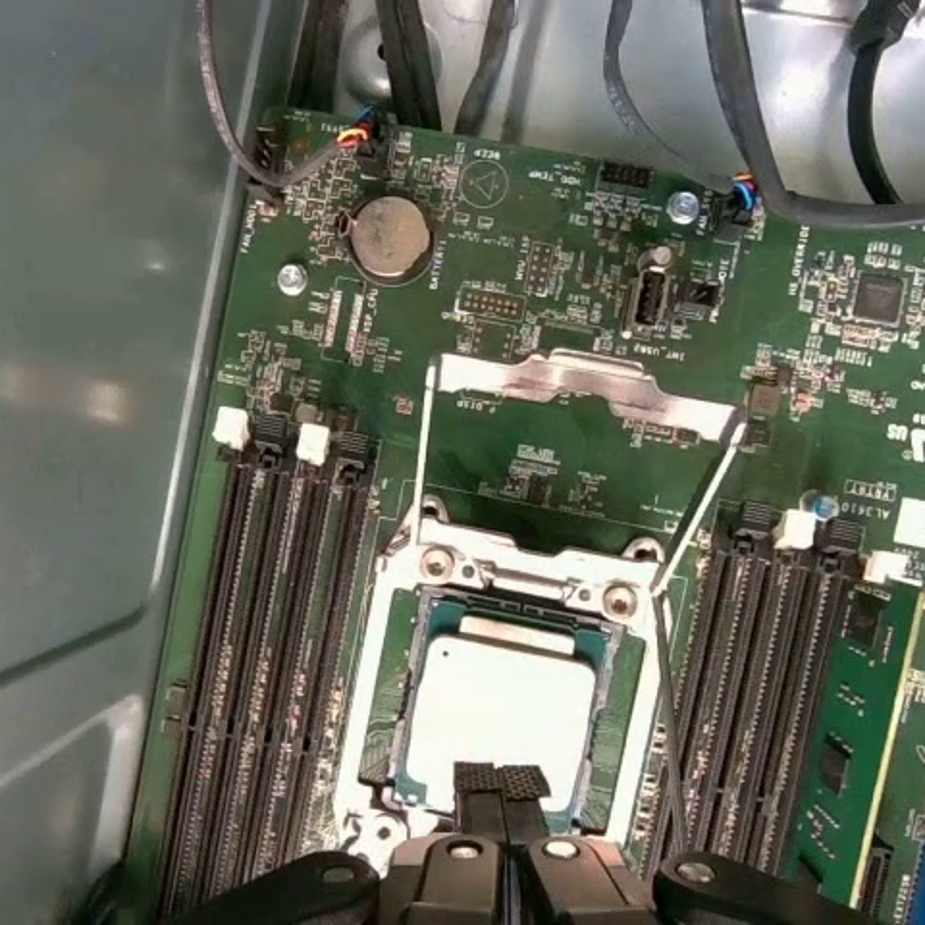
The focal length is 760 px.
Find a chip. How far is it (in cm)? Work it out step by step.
Position in the image: (879, 293)
Endpoints: (874, 322), (883, 275)
Size in pixels = √((883 - 874)² + (322 - 275)²) = 48 px
Real size ≈ 1.2 cm
Distance = focal length · real size / size in pixels = 760 · 1.2 / 48 = 19.0 cm
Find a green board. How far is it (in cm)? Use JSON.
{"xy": [532, 268], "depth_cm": 19.3}
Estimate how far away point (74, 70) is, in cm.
12.1
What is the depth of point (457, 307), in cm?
19.5
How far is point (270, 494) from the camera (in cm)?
19.4
